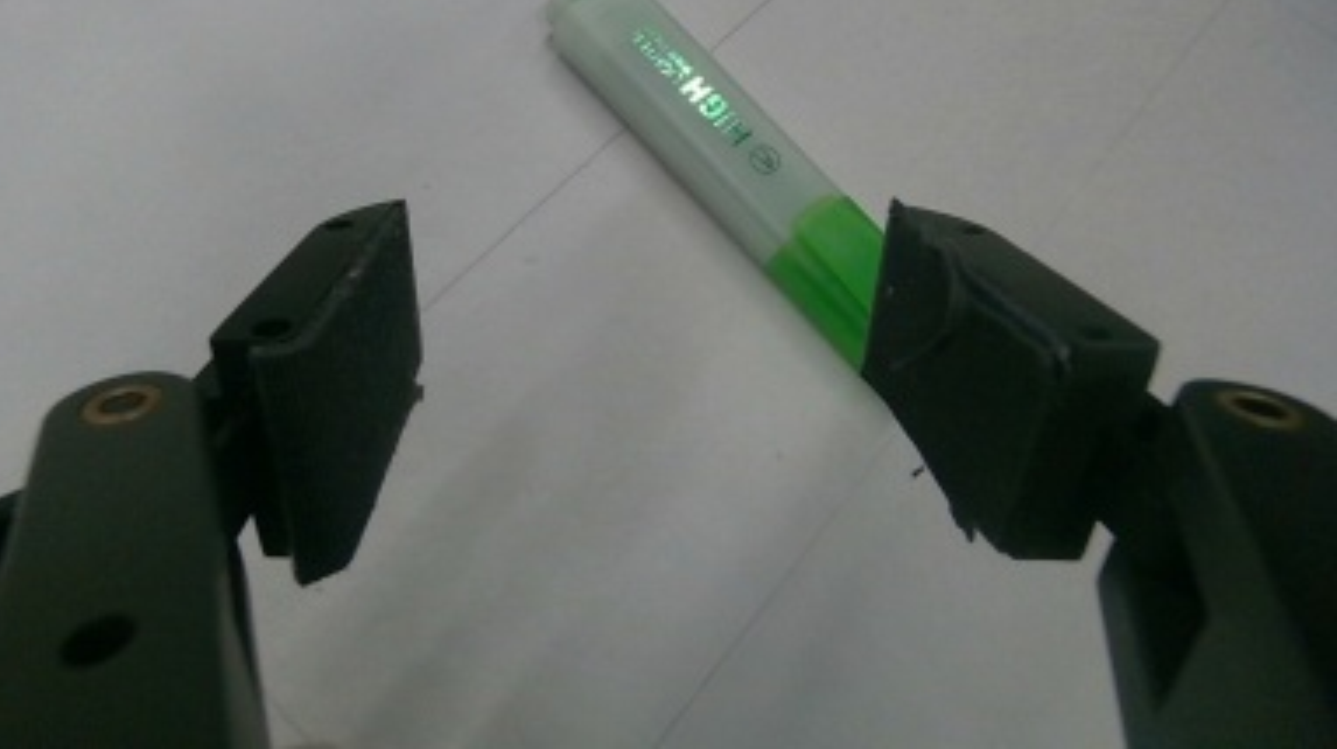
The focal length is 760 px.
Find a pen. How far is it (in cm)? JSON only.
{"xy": [712, 138], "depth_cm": 16.6}
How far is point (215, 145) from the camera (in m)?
0.170
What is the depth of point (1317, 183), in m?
0.190
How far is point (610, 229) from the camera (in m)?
0.168
